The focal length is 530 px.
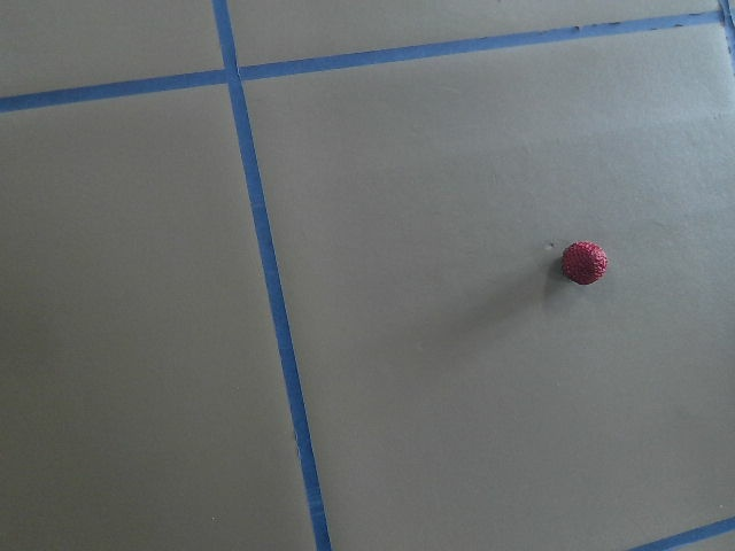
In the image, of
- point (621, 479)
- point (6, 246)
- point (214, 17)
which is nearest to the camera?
point (6, 246)

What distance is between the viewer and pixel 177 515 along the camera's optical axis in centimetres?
34.6

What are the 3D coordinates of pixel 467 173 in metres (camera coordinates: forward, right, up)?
(0.391, 0.073, 0.077)

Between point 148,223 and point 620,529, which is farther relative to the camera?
point 620,529

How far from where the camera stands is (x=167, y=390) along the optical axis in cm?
35.0

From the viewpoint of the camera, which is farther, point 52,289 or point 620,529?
point 620,529

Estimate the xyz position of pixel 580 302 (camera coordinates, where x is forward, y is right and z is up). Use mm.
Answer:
(399, 158, -18)

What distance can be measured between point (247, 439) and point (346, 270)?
5.17 inches

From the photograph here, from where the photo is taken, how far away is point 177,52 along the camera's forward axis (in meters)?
0.364

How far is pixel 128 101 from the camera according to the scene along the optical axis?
1.173 feet

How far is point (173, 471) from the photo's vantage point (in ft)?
1.141

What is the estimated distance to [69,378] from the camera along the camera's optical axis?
1.120ft

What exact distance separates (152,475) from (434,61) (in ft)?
1.139

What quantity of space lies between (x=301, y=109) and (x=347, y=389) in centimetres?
19.8

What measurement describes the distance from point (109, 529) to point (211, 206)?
219 mm

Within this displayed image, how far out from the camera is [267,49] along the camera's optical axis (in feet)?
1.227

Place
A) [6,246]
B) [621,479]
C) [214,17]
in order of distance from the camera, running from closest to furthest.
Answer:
[6,246] < [214,17] < [621,479]

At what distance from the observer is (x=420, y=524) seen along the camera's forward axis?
37.1 centimetres

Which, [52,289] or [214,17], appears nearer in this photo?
[52,289]

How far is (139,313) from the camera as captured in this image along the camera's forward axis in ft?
1.150

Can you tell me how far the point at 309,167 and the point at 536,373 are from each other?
221mm

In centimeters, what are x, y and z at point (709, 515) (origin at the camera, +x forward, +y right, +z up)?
(40.4, 25.9, -18.1)

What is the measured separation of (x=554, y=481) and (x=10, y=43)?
479mm
